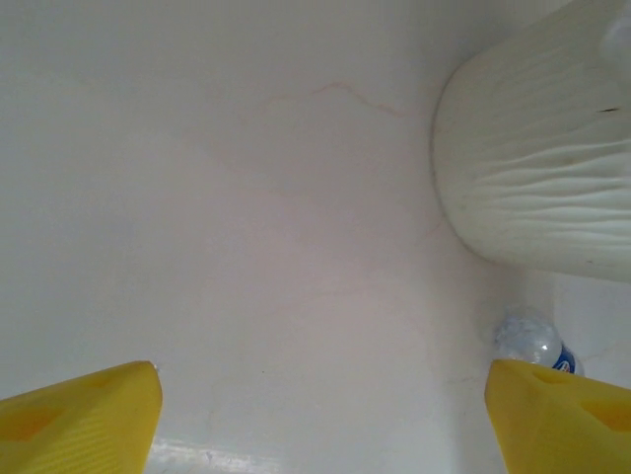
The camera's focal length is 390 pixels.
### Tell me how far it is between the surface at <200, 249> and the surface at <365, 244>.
134 mm.

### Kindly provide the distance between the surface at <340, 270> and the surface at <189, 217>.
124 mm.

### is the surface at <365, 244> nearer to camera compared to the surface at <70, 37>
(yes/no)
No.

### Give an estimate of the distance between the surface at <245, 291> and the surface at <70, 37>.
188 mm.

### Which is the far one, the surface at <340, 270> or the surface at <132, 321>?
The surface at <340, 270>.

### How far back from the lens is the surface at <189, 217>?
257 mm.

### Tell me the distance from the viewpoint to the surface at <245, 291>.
275 mm.

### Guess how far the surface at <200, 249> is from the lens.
260 mm.

